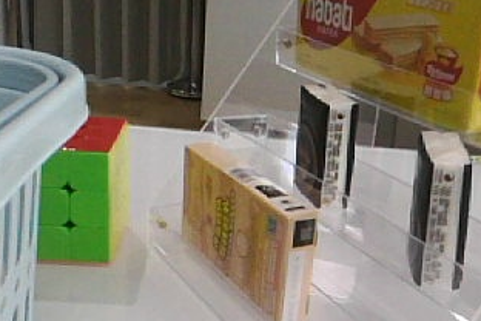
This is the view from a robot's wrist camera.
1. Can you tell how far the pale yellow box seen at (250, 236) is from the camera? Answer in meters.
0.513 m, roughly.
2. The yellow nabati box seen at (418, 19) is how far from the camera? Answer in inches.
It's 18.7 in away.
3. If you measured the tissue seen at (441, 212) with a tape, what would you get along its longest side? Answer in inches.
Around 3.3 in long.
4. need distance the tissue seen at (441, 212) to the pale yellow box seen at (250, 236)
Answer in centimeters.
Best guess: 15.2 cm.
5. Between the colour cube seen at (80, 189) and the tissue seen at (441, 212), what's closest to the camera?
The tissue is nearer the lens.
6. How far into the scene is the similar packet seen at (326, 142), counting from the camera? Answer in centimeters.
Looks like 49.6 cm.
